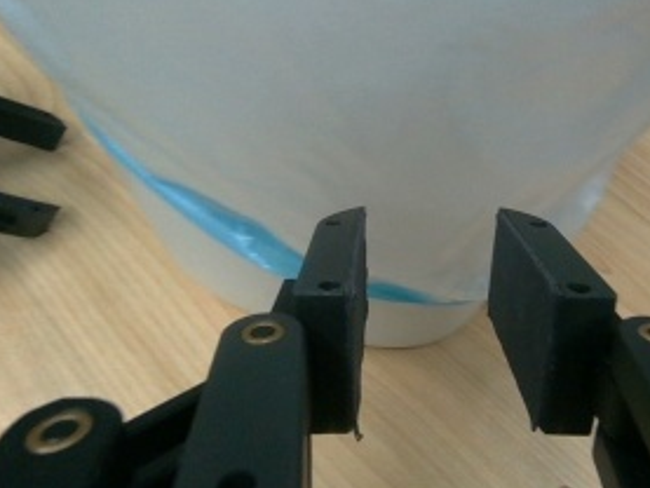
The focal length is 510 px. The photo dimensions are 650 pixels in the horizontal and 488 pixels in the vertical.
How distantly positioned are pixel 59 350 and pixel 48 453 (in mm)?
227

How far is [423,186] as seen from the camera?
0.107 meters

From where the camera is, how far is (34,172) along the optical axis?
32.0cm

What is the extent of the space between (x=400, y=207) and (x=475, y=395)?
0.561ft

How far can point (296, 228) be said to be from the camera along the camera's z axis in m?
0.135

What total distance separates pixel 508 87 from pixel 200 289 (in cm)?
21.9

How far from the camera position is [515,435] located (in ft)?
0.745

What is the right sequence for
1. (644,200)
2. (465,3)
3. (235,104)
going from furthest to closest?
1. (644,200)
2. (235,104)
3. (465,3)

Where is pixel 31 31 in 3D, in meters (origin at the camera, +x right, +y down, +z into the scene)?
(-0.054, -0.040, 0.100)

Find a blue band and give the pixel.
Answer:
[200, 214]

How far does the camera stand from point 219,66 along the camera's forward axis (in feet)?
0.272

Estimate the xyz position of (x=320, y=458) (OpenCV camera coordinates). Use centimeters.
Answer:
(-0.1, 9.3, 22.6)

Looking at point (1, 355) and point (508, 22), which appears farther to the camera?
point (1, 355)

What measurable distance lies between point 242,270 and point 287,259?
0.043 m

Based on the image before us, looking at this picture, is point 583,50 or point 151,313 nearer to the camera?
point 583,50

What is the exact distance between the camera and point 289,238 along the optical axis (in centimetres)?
14.6

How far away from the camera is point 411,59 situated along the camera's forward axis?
7.5 centimetres

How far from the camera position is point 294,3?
7.0cm
